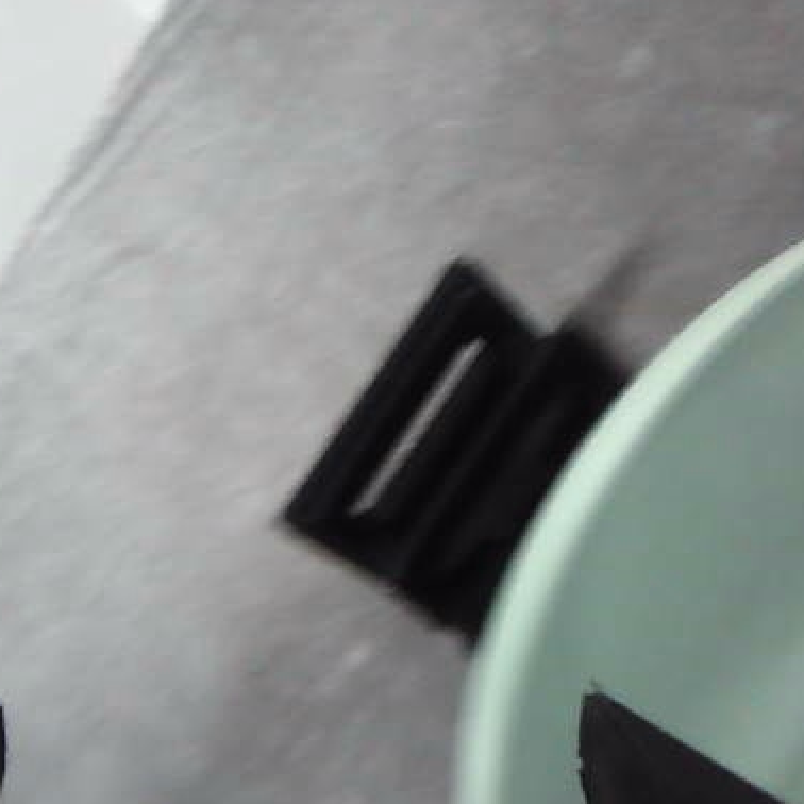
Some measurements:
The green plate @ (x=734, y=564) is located 11.6 cm from the end effector's fingertips.
